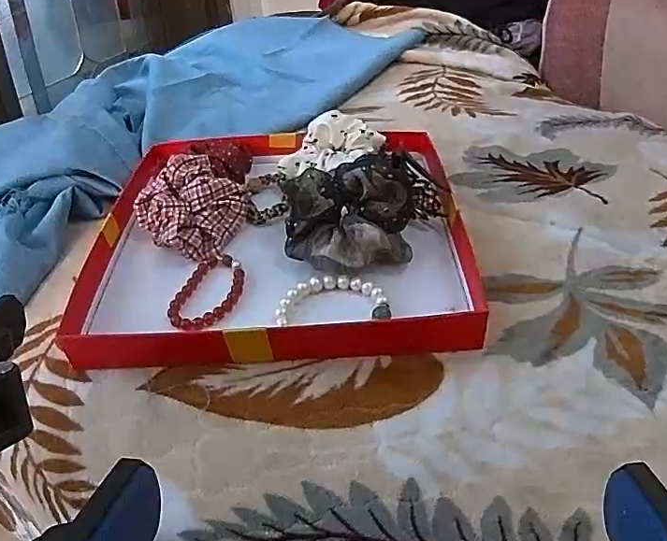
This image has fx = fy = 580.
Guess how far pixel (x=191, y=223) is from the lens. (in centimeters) About 42 centimeters
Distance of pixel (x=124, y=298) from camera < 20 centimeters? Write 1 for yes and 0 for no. 0
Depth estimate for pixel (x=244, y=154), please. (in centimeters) About 51 centimeters
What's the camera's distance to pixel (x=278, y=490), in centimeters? About 27 centimeters
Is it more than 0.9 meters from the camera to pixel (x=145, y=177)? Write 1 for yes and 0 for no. 0
